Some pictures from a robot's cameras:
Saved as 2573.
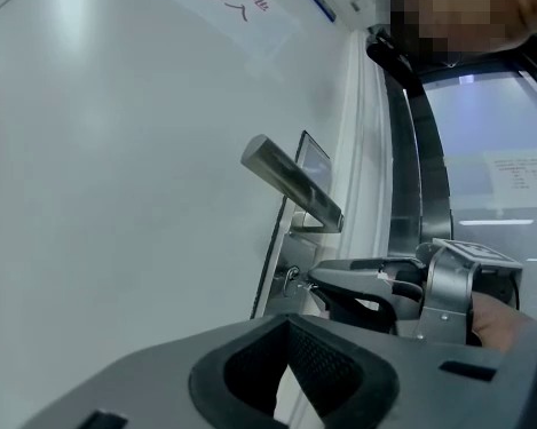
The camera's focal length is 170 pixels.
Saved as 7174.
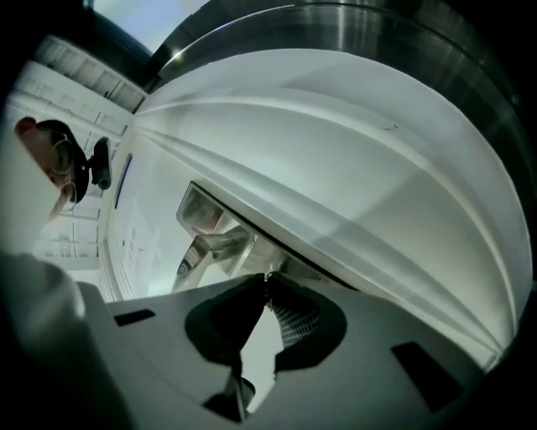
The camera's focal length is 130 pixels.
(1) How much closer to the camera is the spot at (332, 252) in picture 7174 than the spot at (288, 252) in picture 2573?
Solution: 10.0 centimeters
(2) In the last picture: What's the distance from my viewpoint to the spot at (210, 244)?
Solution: Roughly 10.3 centimeters
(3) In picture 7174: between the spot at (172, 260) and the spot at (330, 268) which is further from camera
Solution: The spot at (172, 260)
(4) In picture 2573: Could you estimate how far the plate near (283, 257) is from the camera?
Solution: Roughly 18.6 centimeters
